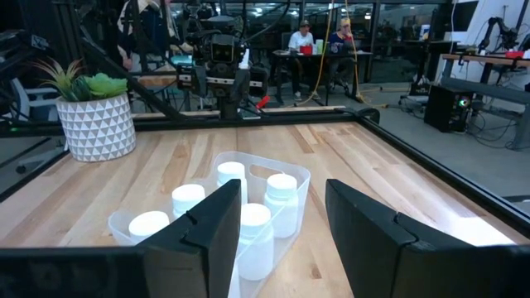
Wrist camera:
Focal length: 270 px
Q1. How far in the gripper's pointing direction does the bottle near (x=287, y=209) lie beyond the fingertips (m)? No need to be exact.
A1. 0.15 m

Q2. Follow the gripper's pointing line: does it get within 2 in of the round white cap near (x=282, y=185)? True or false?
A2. false

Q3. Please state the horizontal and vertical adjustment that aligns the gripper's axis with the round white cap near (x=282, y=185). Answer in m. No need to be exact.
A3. right 0.01 m, down 0.09 m

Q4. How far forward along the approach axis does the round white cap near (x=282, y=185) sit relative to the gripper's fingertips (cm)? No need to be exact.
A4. 19 cm

